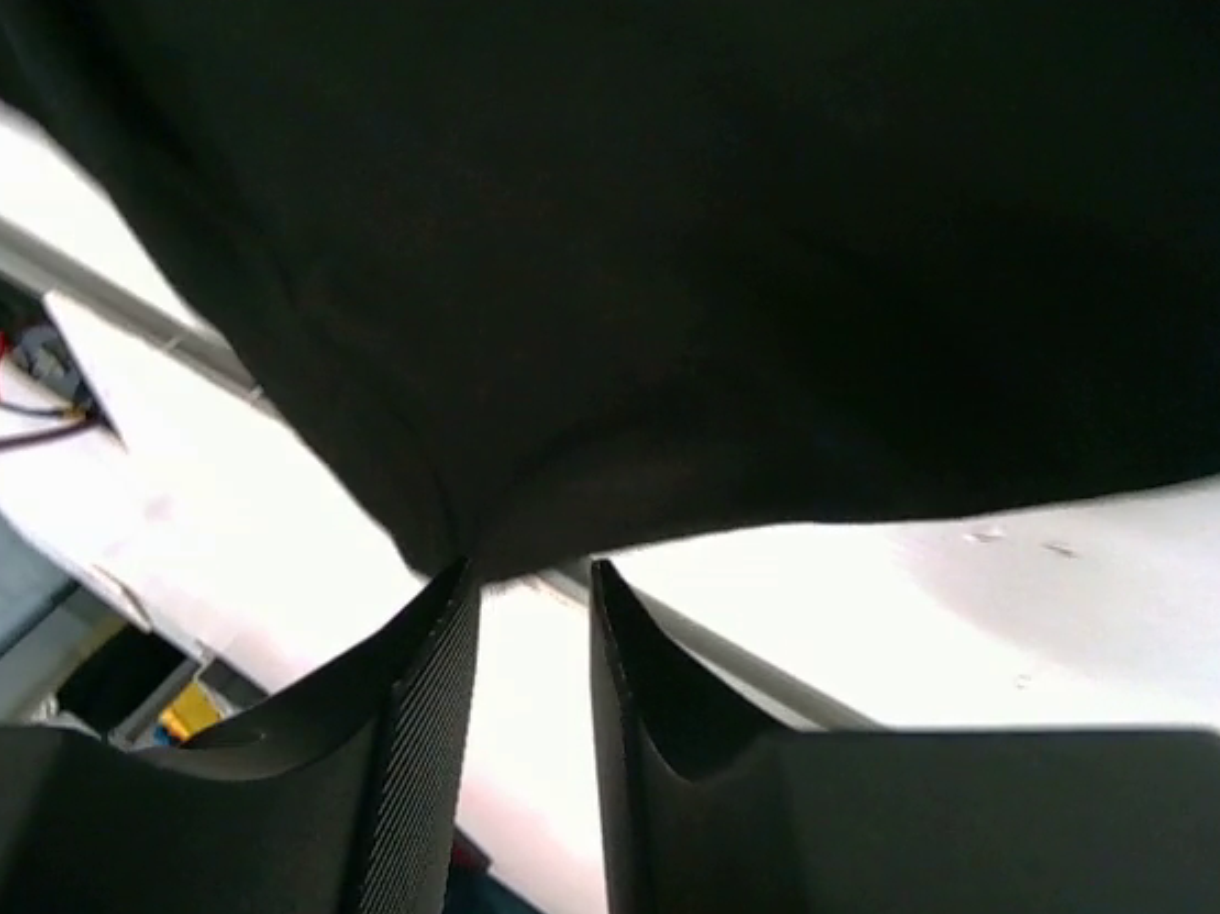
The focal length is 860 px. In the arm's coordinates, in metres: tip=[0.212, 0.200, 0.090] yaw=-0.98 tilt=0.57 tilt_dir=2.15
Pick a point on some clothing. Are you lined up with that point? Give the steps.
Clothing: pixel (700, 223)
Where the gripper would land: (725, 330)
Gap right in the image ≈ -0.009 m
Gap up in the image ≈ 0.024 m
Image right, in the arm's axes = (cos(yaw), sin(yaw)) = (cos(-0.98), sin(-0.98)) = (0.557, -0.830)
Image up, in the arm's axes = (-sin(yaw), cos(yaw)) = (0.830, 0.557)
Move = gap right × image right + gap up × image up = -0.009 × (0.557, -0.830) + 0.024 × (0.830, 0.557) = (0.015, 0.021) m
New position = tip + move = (0.212, 0.200) + (0.015, 0.021) = (0.227, 0.221) m
Distance to move = √(0.015² + 0.021²) = 0.026 m
Lined up (within 0.02 m)? 0.026 ≥ 0.02, so no
